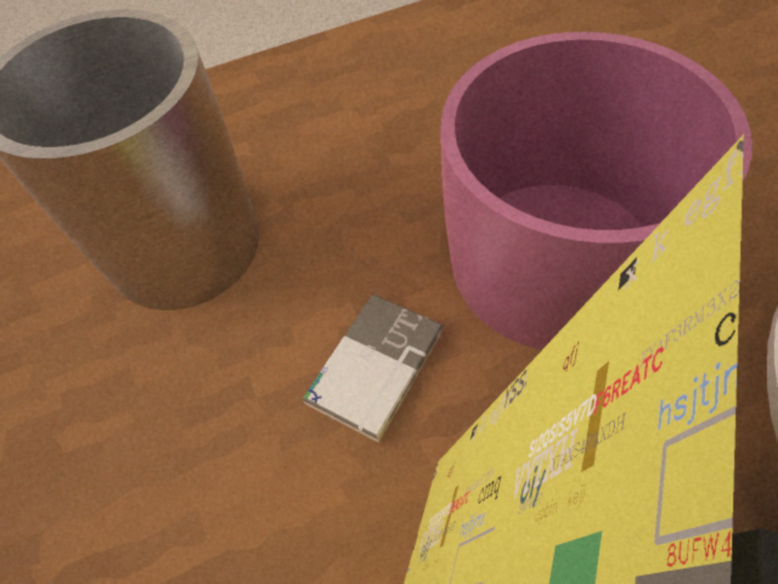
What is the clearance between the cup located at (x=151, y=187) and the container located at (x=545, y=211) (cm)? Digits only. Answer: 8.4
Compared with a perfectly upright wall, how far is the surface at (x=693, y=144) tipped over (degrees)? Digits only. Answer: 2
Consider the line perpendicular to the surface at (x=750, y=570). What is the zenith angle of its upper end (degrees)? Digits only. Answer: 75
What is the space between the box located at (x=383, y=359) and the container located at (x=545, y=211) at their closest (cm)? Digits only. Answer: 1.5
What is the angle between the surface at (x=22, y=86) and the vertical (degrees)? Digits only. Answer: 0
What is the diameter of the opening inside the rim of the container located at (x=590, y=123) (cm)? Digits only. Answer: 9.2
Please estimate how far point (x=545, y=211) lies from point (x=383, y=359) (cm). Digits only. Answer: 10.7
